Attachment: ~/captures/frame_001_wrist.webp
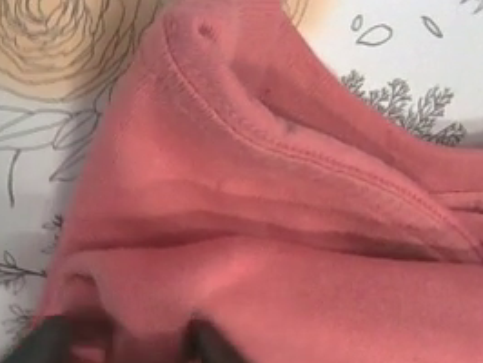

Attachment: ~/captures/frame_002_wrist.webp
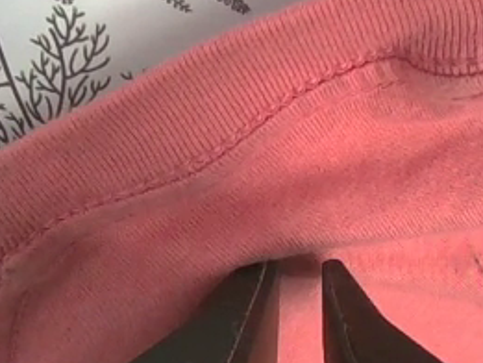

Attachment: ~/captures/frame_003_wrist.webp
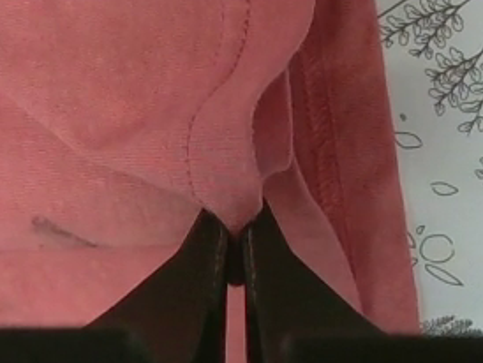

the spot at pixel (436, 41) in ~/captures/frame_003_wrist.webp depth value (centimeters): 16.0
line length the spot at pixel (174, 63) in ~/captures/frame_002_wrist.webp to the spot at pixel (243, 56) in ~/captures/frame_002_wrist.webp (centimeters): 1.1
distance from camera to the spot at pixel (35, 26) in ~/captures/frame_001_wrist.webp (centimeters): 12.9
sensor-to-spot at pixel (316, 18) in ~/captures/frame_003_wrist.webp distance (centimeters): 15.5
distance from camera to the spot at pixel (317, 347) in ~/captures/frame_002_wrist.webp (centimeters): 16.7
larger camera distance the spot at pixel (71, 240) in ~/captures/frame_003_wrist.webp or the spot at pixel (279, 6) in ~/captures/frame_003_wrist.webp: spot at pixel (71, 240) in ~/captures/frame_003_wrist.webp
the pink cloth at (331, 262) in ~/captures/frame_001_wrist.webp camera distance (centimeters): 14.7
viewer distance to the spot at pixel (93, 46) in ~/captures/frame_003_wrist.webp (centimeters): 15.2
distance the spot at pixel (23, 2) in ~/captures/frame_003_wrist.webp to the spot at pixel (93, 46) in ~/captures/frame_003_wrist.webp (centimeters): 2.0
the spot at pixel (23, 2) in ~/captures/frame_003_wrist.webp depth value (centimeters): 15.4
